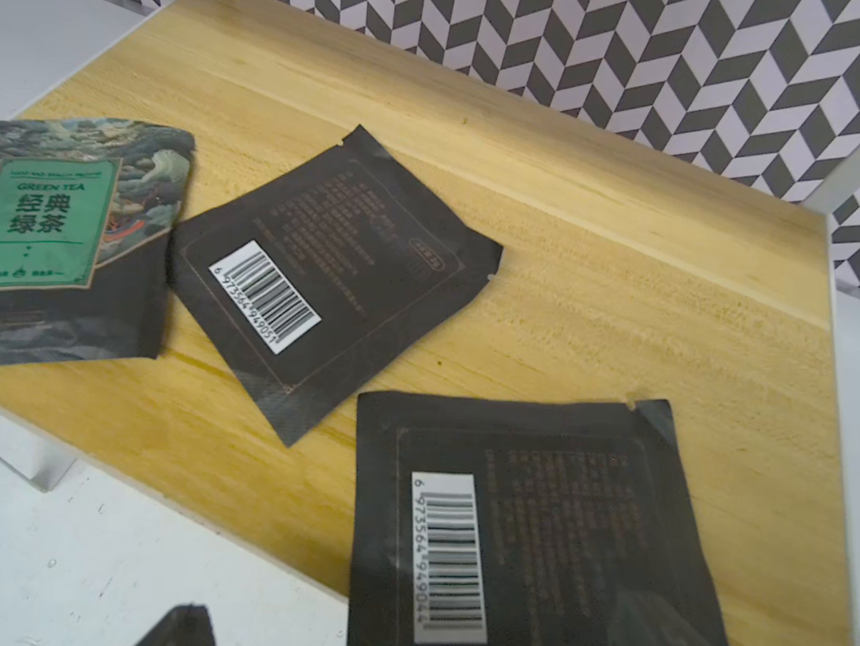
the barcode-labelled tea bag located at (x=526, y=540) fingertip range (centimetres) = 5.1
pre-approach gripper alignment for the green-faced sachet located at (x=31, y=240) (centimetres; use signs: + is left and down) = (10.3, -3.8)
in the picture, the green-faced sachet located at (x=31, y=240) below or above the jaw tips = above
